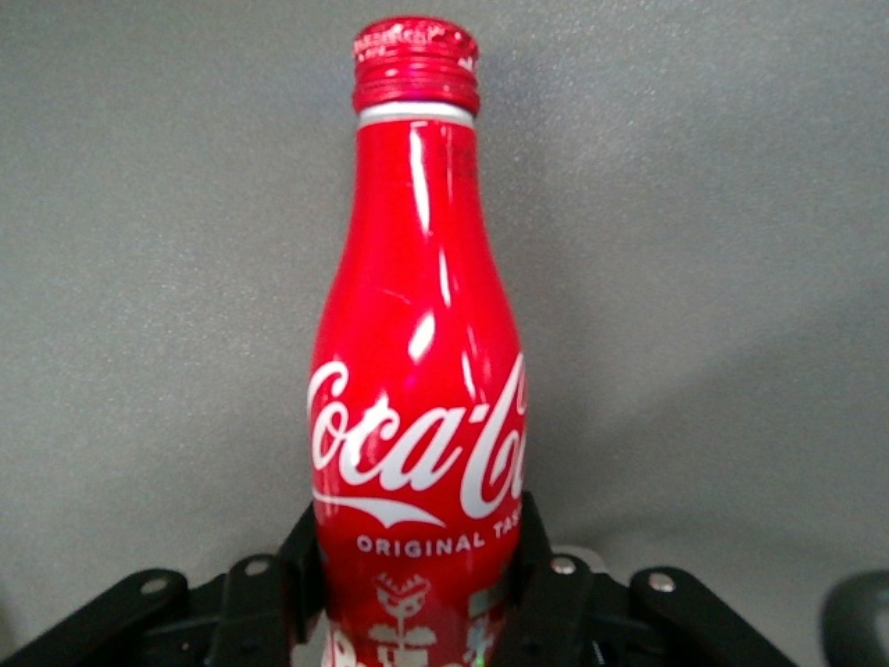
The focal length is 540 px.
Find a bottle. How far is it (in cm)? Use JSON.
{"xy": [418, 399], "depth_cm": 10.0}
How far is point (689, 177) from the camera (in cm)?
14.3
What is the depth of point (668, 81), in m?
0.14
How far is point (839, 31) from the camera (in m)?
0.14
